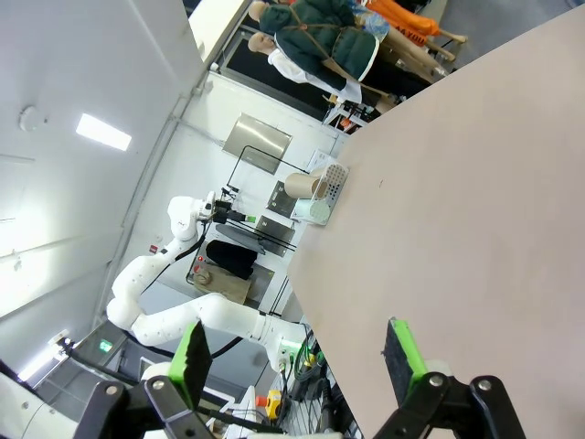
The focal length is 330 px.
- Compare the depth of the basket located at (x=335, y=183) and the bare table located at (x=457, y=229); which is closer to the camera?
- The bare table
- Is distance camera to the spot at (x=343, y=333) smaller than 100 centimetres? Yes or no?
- Yes
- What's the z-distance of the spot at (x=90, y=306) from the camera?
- 343.7 centimetres
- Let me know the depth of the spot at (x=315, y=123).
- 414.0 centimetres
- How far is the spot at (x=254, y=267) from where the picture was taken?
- 430.4 centimetres
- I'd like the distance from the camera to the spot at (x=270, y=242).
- 428.9 centimetres
